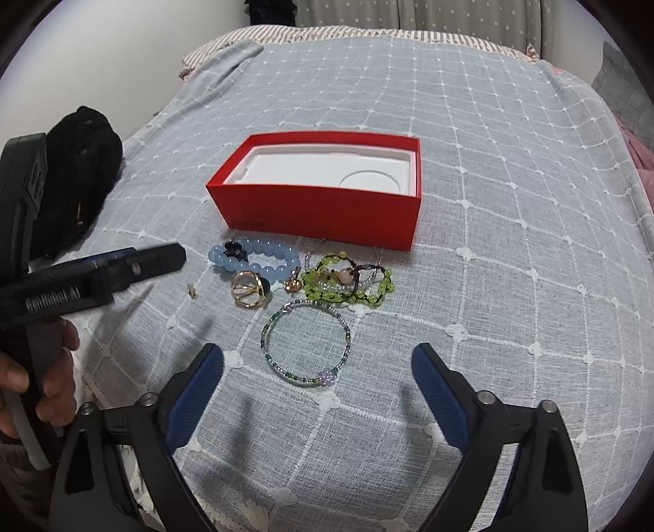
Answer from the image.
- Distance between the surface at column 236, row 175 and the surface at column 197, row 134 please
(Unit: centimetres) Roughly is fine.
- Around 35 centimetres
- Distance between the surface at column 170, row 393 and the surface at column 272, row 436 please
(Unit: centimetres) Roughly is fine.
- Around 9 centimetres
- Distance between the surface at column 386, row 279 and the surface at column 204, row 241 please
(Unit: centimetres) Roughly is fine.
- Around 18 centimetres
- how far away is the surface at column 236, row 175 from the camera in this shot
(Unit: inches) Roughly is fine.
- Around 9 inches
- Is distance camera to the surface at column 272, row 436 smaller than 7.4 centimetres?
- No
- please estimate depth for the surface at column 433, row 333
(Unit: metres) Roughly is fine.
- Around 0.16 metres
